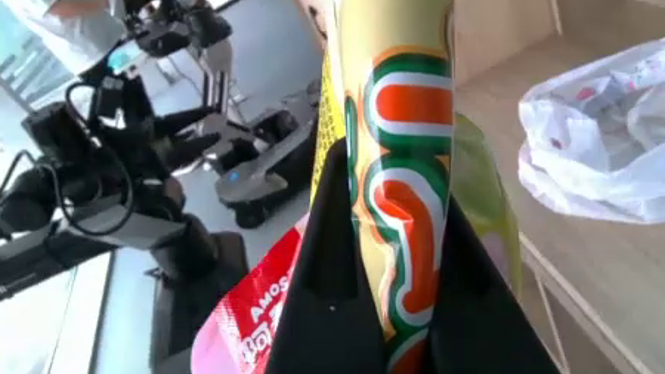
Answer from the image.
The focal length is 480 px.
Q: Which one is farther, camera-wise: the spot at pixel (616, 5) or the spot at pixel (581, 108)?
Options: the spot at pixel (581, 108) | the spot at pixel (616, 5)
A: the spot at pixel (616, 5)
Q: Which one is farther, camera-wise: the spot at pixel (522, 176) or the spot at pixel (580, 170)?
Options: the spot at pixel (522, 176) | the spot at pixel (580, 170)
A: the spot at pixel (522, 176)
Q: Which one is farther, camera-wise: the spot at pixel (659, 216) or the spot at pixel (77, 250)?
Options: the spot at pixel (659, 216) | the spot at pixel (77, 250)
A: the spot at pixel (77, 250)
